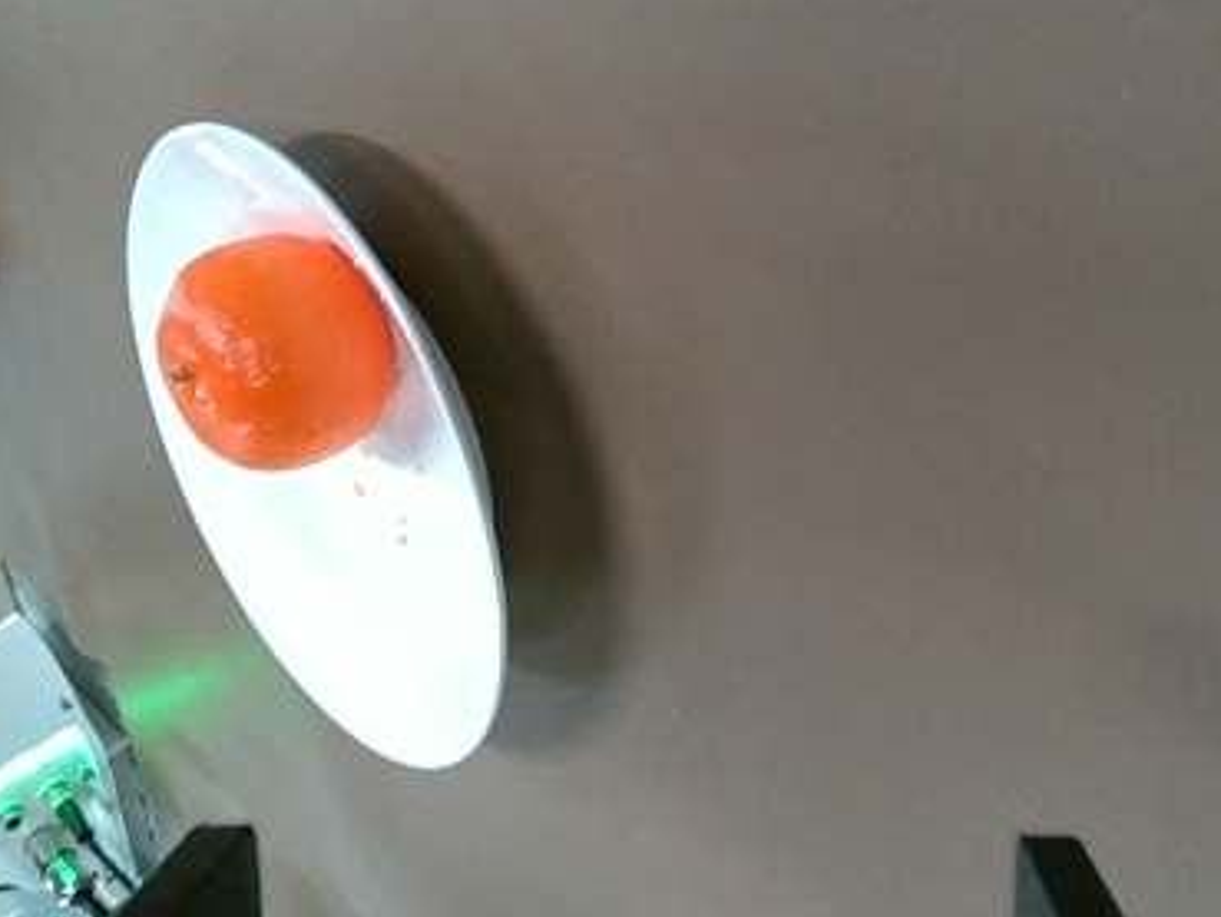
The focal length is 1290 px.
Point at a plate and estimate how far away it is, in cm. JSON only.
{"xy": [362, 571], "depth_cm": 47.4}
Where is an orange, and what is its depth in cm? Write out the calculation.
Position in the image: (272, 326)
Opposite edges: (240, 243), (313, 463)
Apparent span = sqrt((313 - 240)^2 + (463 - 243)^2) = 232 px
True span: about 7.0 cm
Distance from the camera = focal length * true span / apparent span = 1290 * 7.0 / 232 = 38.9 cm
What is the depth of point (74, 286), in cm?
62.2
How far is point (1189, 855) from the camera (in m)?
0.26
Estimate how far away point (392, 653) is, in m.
0.46
